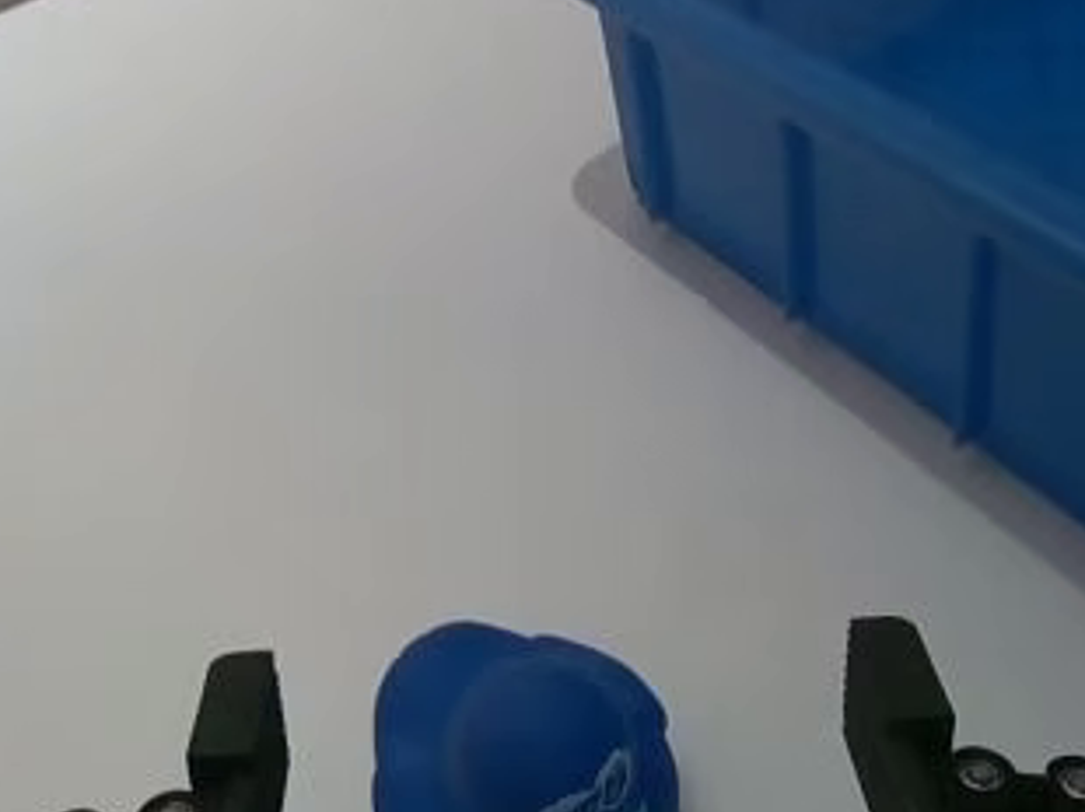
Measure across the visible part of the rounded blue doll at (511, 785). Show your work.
Actual size ≈ 4.2 cm
Edge pixels: (376, 785), (677, 785)
Size in the image = 677 - 376 = 301 px
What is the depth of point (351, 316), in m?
0.311
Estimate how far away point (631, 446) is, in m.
0.269
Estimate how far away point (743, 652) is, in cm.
23.1
